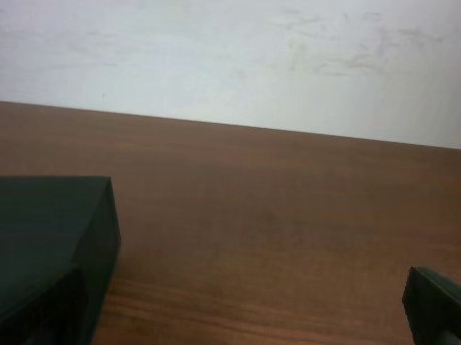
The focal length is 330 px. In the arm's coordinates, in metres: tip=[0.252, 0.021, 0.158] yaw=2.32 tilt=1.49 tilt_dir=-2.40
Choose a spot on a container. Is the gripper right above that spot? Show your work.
Container: at (5, 234)
Spot straight below the gripper: below the image
Error right in the image ≈ -0.159 m
Error up in the image ≈ 0.105 m
Image right, in the arm's axes = (cos(yaw), sin(yaw)) = (cos(2.32), sin(2.32)) = (-0.681, 0.732)
Image up, in the arm's axes = (-sin(yaw), cos(yaw)) = (-0.732, -0.681)
Move = error right × image right + error up × image up = -0.159 × (-0.681, 0.732) + 0.105 × (-0.732, -0.681) = (0.031, -0.188) m
New position = tip + move = (0.252, 0.021) + (0.031, -0.188) = (0.283, -0.167) m
Length of the move = √(0.031² + (-0.188)²) = 0.191 m
Lined up (within 0.02 m)? 0.191 ≥ 0.02, so no
